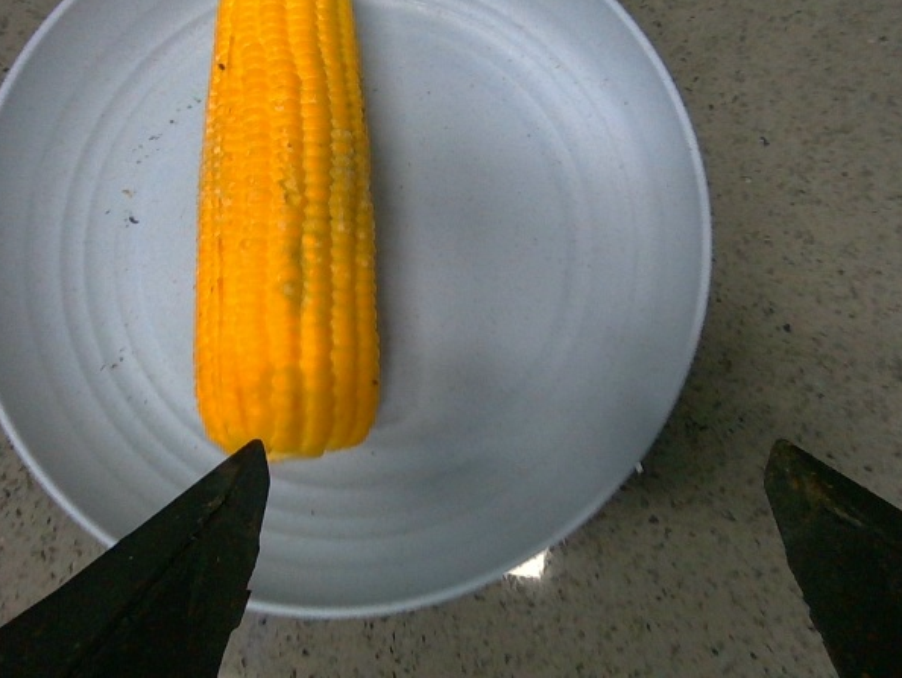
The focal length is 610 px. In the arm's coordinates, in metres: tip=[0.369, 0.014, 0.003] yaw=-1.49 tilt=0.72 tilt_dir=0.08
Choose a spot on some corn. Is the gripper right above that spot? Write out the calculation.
Corn: at (287, 344)
Spot straight below the gripper: (477, 450)
Offset right in the picture ≈ -0.050 m
Offset up in the picture ≈ 0.026 m
Picture right, in the arm's axes = (cos(yaw), sin(yaw)) = (cos(-1.49), sin(-1.49)) = (0.081, -0.997)
Picture up, in the arm's axes = (-sin(yaw), cos(yaw)) = (0.997, 0.081)
Move = offset right * picture right + offset up * picture up = -0.050 * (0.081, -0.997) + 0.026 * (0.997, 0.081) = (0.022, 0.052) m
Target = tip + move = (0.369, 0.014) + (0.022, 0.052) = (0.391, 0.066) m
Length of the move = sqrt(0.022^2 + 0.052^2) = 0.056 m
Lined up (within 0.02 m)? 0.056 >= 0.02, so no
